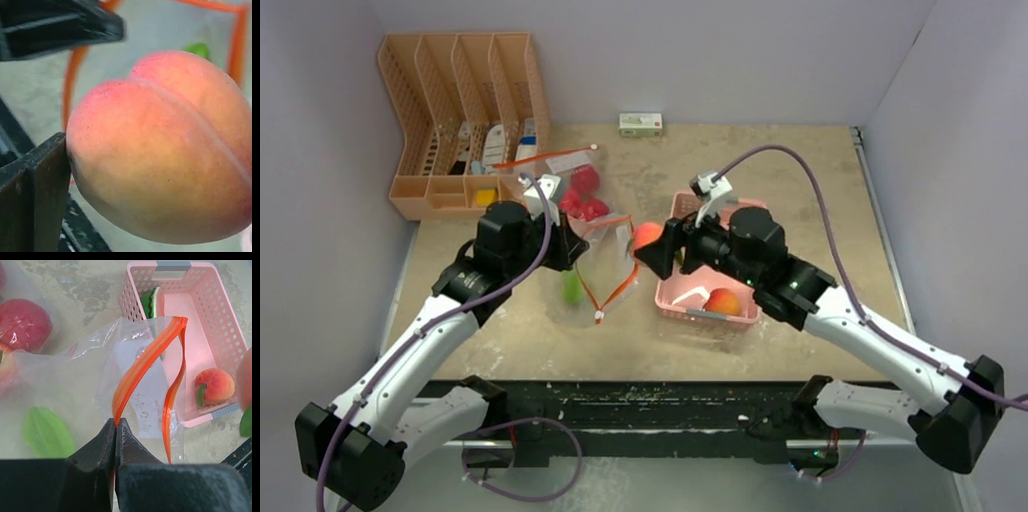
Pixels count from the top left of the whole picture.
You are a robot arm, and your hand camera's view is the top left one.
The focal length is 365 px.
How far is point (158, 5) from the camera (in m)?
0.53
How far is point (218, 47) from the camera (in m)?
0.46
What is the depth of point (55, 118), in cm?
53.4
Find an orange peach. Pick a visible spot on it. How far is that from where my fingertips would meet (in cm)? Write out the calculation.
Where the fingertips would meet: pixel (167, 139), depth ≈ 15.0 cm
Orange peach: pixel (165, 138), depth ≈ 11.3 cm
Forward = object depth - fingertip depth = 11.3 - 15.0 = -3.7 cm
Right of the fingertips ≈ 0.0 cm
Down from the fingertips ≈ -0.4 cm
Total distance = sqrt(forward^2 + right^2 + down^2) = sqrt((-3.7)^2 + 0.0^2 + (-0.4)^2) = 3.7 cm
